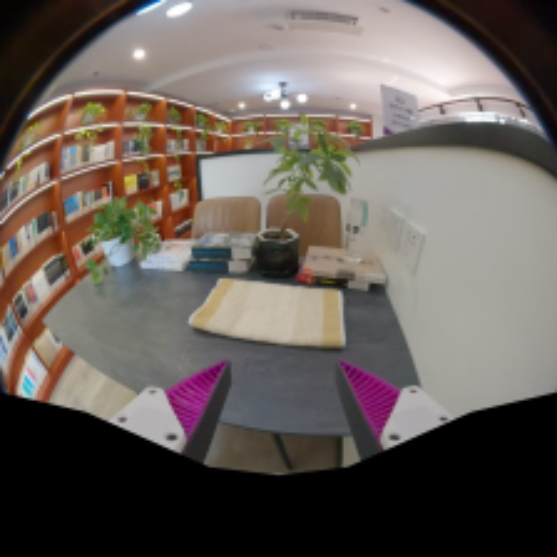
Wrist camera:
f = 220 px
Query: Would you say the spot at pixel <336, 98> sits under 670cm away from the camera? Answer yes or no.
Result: yes
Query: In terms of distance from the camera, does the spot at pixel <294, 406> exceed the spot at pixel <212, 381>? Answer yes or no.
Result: yes
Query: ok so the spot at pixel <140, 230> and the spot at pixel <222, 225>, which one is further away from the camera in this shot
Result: the spot at pixel <222, 225>
